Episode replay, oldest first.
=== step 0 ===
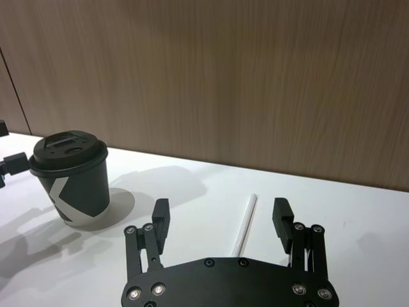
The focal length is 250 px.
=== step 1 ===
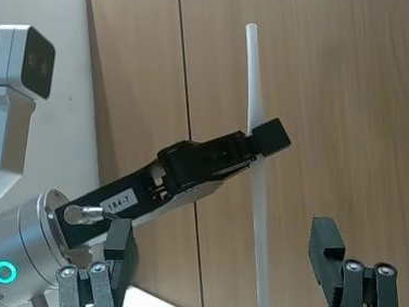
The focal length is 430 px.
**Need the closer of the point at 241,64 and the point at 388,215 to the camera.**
point at 388,215

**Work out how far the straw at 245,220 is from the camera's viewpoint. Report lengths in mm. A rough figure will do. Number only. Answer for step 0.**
337

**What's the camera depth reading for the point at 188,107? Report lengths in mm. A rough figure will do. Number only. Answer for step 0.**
450

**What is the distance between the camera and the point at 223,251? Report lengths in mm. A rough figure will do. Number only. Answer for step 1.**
645

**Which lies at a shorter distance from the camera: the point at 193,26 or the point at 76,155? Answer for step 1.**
point at 193,26

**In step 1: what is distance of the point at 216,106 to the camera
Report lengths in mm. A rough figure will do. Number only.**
623

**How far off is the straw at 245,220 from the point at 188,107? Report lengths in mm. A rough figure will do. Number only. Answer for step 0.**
222

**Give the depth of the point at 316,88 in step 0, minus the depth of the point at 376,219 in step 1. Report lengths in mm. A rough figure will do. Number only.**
-84

